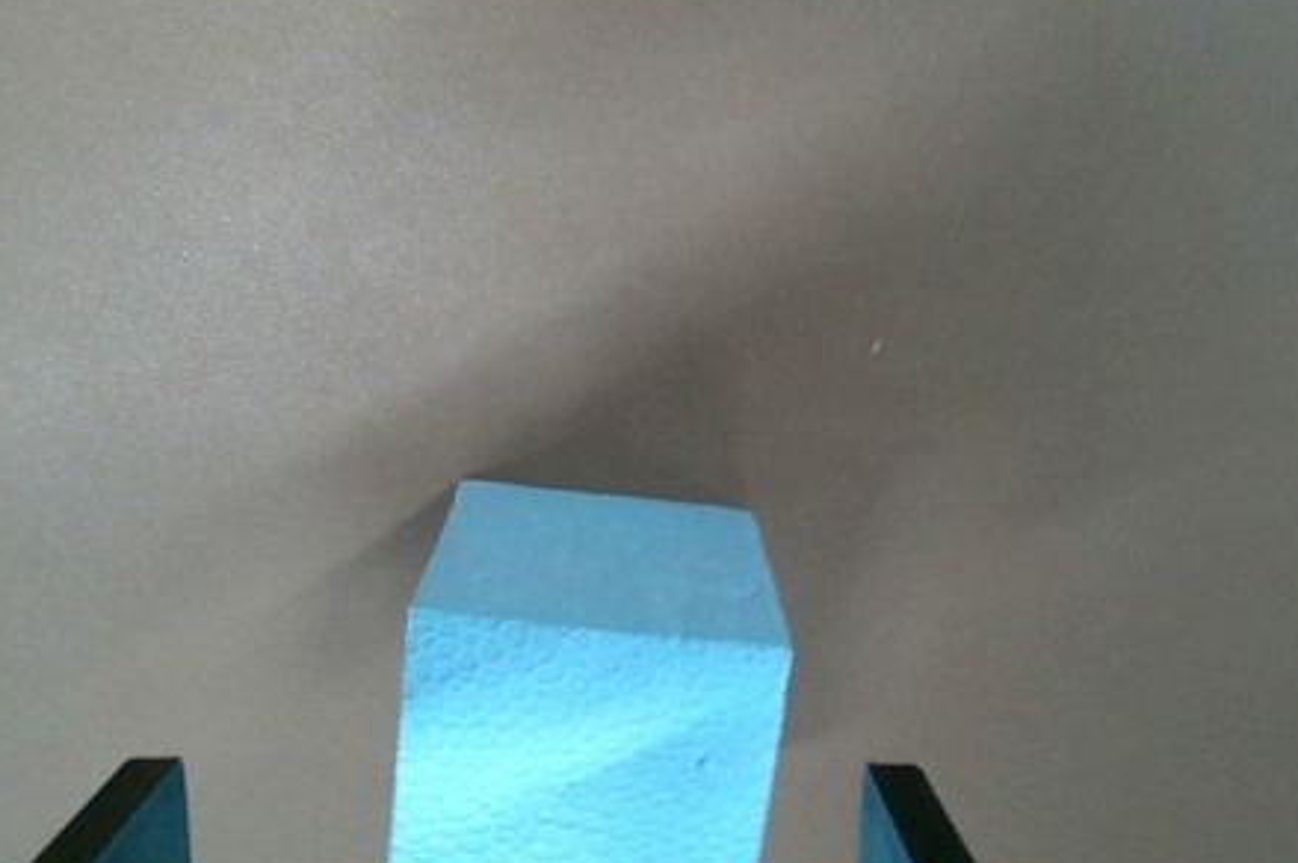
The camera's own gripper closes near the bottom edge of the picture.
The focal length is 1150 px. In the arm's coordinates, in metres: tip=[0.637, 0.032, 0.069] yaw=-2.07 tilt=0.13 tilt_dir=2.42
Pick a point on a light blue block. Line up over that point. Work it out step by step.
Light blue block: at (592, 763)
Going straight down, the gripper lands at: (532, 770)
Error right in the picture ≈ 0.010 m
Error up in the picture ≈ 0.001 m
Picture right, in the arm's axes = (cos(yaw), sin(yaw)) = (cos(-2.07), sin(-2.07)) = (-0.479, -0.878)
Picture up, in the arm's axes = (-sin(yaw), cos(yaw)) = (0.878, -0.479)
Move = error right · picture right + error up · picture up = 0.010 · (-0.479, -0.878) + 0.001 · (0.878, -0.479) = (-0.004, -0.009) m
Goal = tip + move = (0.637, 0.032) + (-0.004, -0.009) = (0.633, 0.023) m
Length of the move = √((-0.004)² + (-0.009)²) = 0.010 m
Lined up before moving (within 0.02 m)? 0.010 < 0.02, so yes
